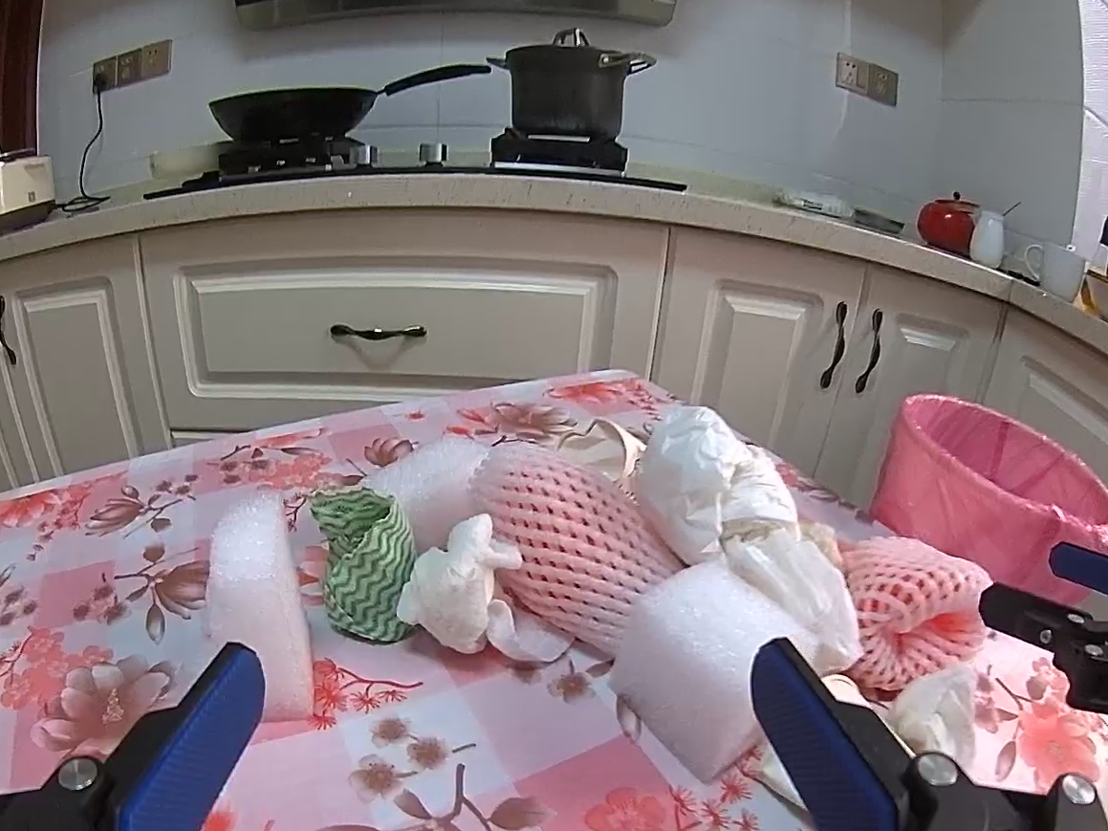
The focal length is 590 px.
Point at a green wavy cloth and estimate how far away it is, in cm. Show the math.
Position in the image: (369, 567)
Endpoints: (325, 571), (414, 558)
Size in the image = sqrt((414 - 325)^2 + (571 - 558)^2) = 90 px
Actual size ≈ 4.3 cm
Distance from the camera = focal length * actual size / size in the image = 590 * 4.3 / 90 = 28.2 cm
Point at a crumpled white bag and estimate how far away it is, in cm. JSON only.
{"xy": [713, 486], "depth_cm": 24.8}
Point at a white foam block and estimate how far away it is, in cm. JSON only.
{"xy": [259, 591], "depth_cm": 20.4}
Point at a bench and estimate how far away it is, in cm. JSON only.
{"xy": [34, 620], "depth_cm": 25.9}
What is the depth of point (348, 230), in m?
0.680
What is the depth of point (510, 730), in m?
0.241
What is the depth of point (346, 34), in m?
0.968
